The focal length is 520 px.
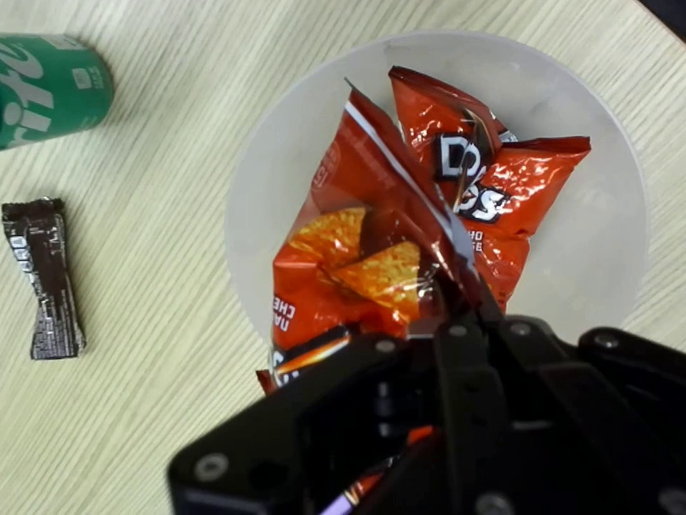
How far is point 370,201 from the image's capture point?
0.544 ft

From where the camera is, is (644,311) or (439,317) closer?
(439,317)

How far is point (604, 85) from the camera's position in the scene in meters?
0.293

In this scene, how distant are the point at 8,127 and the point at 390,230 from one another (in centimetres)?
20.6

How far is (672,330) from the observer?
33.7 centimetres

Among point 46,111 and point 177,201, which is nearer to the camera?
point 46,111

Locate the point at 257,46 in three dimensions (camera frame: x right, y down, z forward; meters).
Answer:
(-0.051, -0.126, 0.316)

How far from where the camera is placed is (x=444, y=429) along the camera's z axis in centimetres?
9.0

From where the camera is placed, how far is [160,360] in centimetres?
41.2

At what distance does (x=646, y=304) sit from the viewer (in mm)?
334

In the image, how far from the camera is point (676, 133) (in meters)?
0.295

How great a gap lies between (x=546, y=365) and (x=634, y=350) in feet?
0.084

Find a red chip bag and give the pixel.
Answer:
[361, 265]

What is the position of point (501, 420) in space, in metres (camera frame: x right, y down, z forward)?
(0.028, 0.028, 0.090)

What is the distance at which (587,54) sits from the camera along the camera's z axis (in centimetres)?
28.8

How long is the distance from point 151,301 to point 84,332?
0.219 feet

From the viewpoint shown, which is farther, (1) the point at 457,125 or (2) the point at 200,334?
(2) the point at 200,334

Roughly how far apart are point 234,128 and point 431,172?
0.138 metres

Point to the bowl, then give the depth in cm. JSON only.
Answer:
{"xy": [578, 272], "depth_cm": 33.2}
